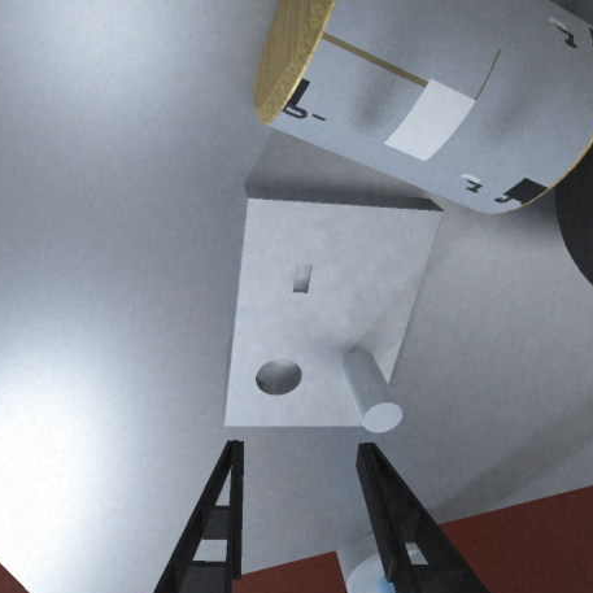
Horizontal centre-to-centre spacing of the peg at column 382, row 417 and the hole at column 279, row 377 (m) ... 0.046
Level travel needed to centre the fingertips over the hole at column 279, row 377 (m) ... 0.059
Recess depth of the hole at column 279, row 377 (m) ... 0.010
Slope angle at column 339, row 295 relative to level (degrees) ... 0
